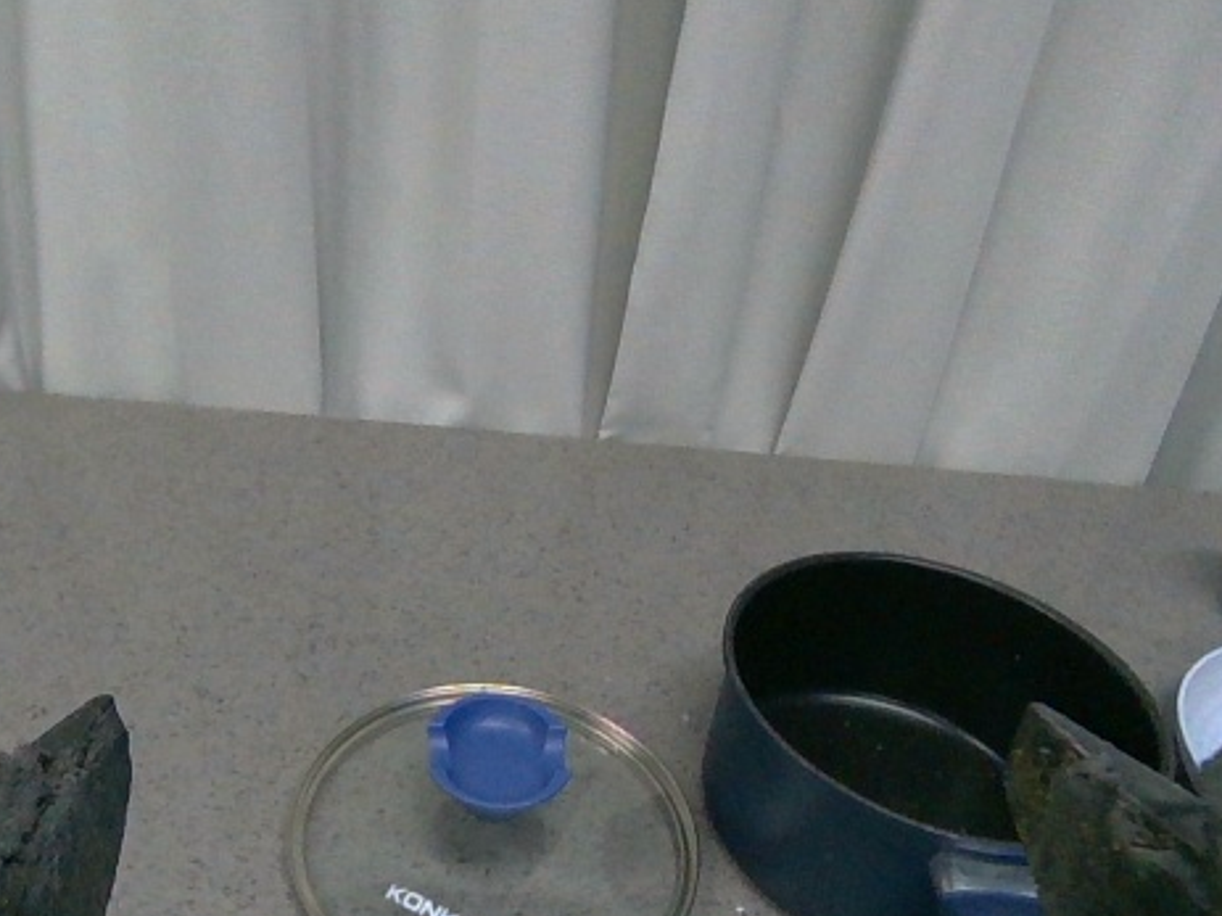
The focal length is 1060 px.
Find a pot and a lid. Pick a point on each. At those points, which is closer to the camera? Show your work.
Pot: pixel (940, 740), depth ≈ 50.2 cm
Lid: pixel (492, 853), depth ≈ 43.5 cm
Compare the depths: 43.5 < 50.2
Closer: lid
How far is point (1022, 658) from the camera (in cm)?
46.4
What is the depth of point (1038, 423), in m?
0.715
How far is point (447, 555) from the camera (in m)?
0.617
